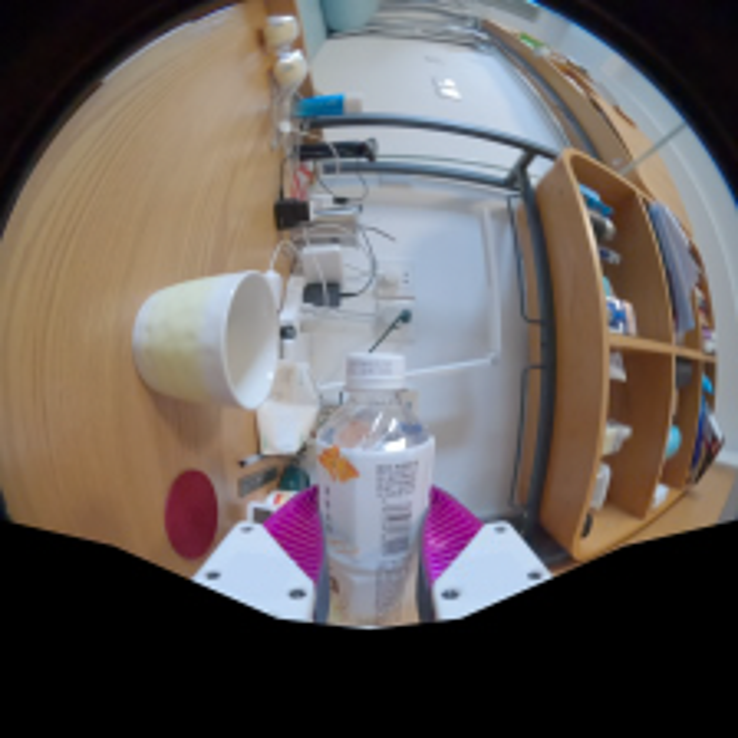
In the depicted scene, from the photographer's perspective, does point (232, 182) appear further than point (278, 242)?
No

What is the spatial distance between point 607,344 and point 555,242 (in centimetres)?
23.9

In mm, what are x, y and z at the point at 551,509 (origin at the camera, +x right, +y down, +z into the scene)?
(360, 282, 434)

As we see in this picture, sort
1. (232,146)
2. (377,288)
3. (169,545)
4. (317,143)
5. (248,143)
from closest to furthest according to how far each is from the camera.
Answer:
1. (169,545)
2. (232,146)
3. (248,143)
4. (317,143)
5. (377,288)

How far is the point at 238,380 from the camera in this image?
192 millimetres

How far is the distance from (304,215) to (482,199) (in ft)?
1.587

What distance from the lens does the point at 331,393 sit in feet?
1.793

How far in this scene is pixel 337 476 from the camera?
4.01 inches

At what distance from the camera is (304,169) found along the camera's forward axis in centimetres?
47.4

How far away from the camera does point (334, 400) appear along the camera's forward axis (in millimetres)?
527

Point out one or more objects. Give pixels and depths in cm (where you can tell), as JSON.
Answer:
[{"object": "small red disc", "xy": [192, 509], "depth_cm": 19.5}, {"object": "clear plastic water bottle", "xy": [373, 489]}, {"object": "metal rack", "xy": [535, 255], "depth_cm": 48.7}, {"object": "round wooden table", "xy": [133, 199]}, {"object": "white cup", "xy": [212, 337], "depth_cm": 13.0}]

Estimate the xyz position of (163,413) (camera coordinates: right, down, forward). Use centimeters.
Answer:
(-15.8, 3.5, 17.5)

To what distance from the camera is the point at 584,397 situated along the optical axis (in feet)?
1.251

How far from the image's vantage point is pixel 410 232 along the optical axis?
0.601m

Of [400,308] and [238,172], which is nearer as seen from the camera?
[238,172]

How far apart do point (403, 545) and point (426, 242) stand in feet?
2.043

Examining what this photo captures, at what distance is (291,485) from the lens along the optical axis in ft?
1.449

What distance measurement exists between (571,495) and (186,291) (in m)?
0.592
